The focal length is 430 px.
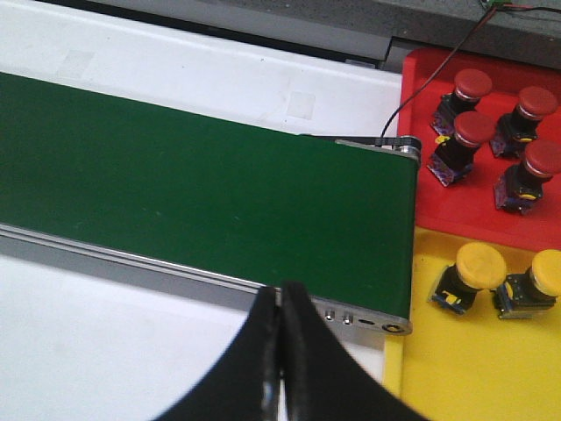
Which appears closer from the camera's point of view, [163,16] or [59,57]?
[59,57]

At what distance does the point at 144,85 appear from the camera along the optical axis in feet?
1.70

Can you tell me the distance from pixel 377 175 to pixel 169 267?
0.19 m

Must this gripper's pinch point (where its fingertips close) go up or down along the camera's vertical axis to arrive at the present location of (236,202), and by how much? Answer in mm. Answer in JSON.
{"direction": "up", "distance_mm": 30}

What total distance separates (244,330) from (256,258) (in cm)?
24.5

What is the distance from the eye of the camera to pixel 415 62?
519mm

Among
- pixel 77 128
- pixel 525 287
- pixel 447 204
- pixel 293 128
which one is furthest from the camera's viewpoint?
pixel 293 128

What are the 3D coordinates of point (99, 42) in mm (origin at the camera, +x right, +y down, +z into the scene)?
(-226, -200, 552)

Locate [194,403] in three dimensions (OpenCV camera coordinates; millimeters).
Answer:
(-12, 30, 64)

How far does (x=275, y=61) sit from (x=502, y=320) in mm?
383

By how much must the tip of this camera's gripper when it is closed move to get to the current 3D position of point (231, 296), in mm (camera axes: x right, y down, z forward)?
(-43, 52, 261)

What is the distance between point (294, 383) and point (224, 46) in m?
0.54

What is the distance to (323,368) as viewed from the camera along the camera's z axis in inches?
2.90

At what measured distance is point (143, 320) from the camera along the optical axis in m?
0.37

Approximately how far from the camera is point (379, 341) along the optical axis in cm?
36.8

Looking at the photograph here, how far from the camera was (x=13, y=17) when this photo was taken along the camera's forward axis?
1.863 feet

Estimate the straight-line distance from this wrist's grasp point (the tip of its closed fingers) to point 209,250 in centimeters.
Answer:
22.3

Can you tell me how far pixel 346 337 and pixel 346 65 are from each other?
34.3 cm

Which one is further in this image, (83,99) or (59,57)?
(59,57)

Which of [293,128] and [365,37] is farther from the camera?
[365,37]

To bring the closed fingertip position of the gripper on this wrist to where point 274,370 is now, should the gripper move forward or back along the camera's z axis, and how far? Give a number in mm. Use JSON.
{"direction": "back", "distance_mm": 38}

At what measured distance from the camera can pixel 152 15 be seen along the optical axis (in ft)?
1.88

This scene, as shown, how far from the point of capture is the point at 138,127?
391 mm

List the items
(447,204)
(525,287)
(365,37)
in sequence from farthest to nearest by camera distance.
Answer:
(365,37)
(447,204)
(525,287)

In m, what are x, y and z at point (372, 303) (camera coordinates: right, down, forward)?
(0.070, 0.075, 0.317)

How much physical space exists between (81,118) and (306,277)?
248mm

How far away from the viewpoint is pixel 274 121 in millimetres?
498
